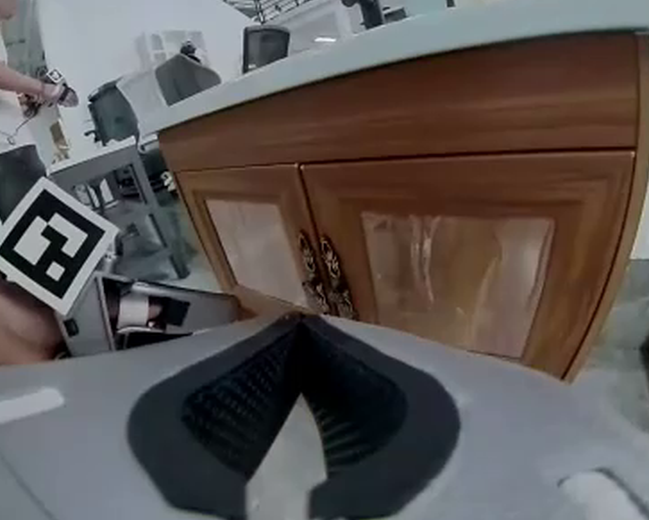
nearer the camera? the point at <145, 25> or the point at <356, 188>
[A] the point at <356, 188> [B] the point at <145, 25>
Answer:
[A] the point at <356, 188>
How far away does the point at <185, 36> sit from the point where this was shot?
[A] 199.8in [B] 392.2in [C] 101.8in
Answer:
[C] 101.8in
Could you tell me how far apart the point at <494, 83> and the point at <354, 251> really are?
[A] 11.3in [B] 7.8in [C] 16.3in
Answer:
[B] 7.8in
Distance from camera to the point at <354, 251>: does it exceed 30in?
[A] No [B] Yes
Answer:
[A] No
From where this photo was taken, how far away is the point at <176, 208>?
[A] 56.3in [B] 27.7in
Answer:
[A] 56.3in
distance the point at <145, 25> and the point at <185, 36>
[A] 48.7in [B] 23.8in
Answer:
[B] 23.8in
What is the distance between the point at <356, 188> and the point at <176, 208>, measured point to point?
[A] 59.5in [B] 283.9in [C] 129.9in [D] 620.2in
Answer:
[A] 59.5in
